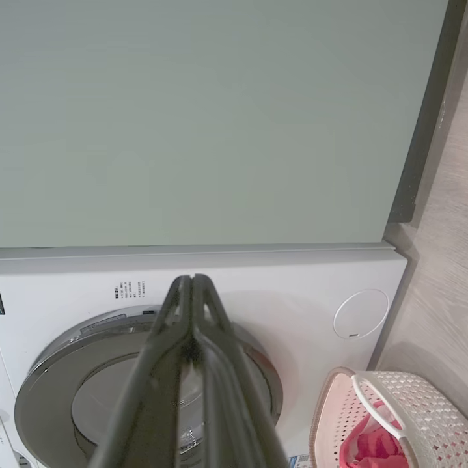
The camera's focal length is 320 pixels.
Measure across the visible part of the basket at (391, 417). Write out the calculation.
Actual size ≈ 26.3 cm
Edges: (314, 417), (465, 417)
Apparent size = 465 − 314 = 151 px
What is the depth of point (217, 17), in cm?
38.5
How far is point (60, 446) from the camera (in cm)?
62.1
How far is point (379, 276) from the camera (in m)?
0.578
